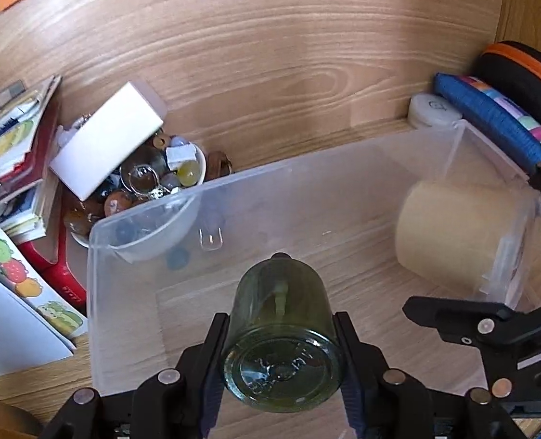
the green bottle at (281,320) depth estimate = 8 cm
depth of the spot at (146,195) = 17 cm
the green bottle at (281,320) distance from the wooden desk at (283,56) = 22 cm
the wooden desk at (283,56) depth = 23 cm
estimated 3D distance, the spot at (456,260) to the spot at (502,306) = 3 cm
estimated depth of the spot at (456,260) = 11 cm
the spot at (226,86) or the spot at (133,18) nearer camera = the spot at (133,18)
